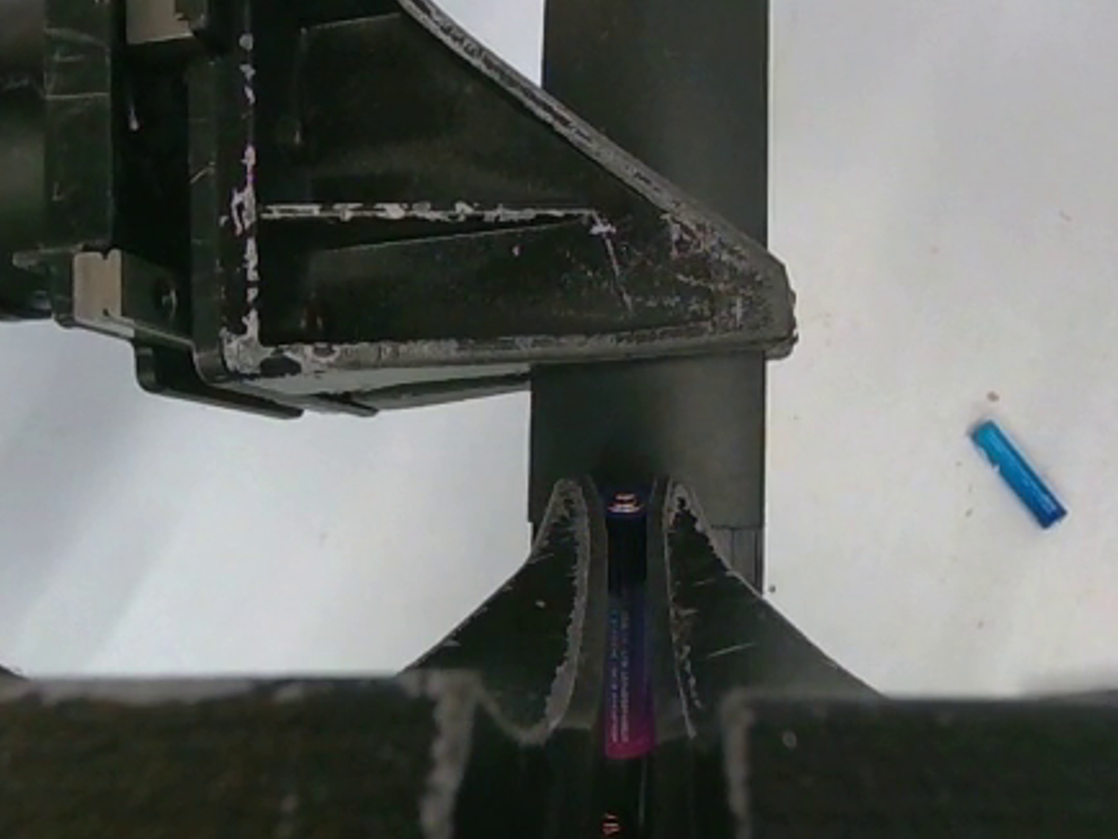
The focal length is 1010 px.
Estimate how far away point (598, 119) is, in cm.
16.5
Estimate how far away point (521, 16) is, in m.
0.49
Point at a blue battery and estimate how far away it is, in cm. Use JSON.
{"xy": [993, 441], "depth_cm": 36.5}
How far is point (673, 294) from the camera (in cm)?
15.3
